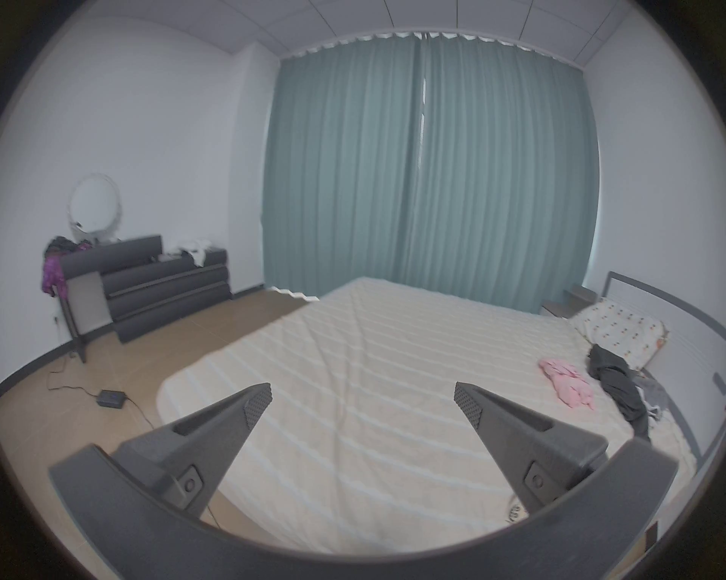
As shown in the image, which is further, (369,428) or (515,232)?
(515,232)

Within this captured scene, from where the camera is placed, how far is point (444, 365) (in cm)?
61.9

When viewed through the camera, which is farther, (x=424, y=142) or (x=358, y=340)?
(x=424, y=142)

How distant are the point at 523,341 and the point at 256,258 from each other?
2.439 meters

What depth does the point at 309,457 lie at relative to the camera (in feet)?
0.988

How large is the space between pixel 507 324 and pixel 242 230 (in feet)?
7.812

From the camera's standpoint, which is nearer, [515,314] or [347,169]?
[515,314]

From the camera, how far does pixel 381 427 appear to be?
0.388 meters

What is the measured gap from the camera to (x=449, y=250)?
59.33 inches

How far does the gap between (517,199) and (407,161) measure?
0.937 meters

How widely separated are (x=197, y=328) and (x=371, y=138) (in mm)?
2171

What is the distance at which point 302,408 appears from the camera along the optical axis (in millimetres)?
416

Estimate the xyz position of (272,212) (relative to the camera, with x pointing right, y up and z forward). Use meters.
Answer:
(-0.964, 0.832, 1.909)

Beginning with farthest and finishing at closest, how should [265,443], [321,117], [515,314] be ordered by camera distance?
1. [321,117]
2. [515,314]
3. [265,443]

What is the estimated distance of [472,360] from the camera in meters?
0.650

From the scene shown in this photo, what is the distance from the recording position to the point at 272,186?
5.981 ft

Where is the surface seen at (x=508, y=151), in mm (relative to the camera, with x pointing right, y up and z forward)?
(1147, 1094, 1113)

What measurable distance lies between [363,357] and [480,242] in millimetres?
1361

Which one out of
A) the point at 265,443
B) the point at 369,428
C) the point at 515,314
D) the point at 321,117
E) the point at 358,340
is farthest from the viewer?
the point at 321,117

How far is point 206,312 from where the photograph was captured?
1.566m

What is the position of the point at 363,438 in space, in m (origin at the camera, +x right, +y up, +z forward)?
(0.002, -0.317, 0.358)

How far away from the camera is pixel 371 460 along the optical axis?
305 millimetres

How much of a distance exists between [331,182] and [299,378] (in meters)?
1.684
